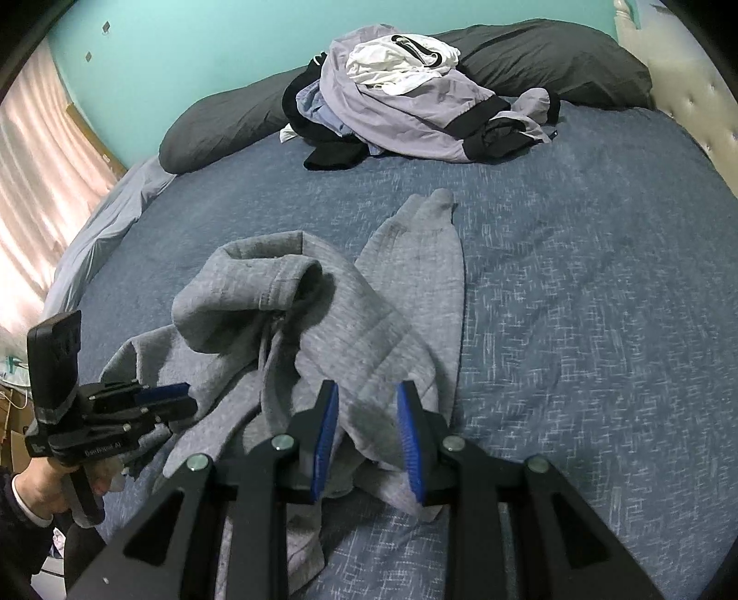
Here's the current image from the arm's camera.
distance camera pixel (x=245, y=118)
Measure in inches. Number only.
27.1
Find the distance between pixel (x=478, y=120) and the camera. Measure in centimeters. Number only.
39.0
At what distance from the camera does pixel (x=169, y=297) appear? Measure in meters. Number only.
0.415
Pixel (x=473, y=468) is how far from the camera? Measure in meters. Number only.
0.065
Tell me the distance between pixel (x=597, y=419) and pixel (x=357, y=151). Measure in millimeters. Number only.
538
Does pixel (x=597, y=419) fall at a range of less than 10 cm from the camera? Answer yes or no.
No.
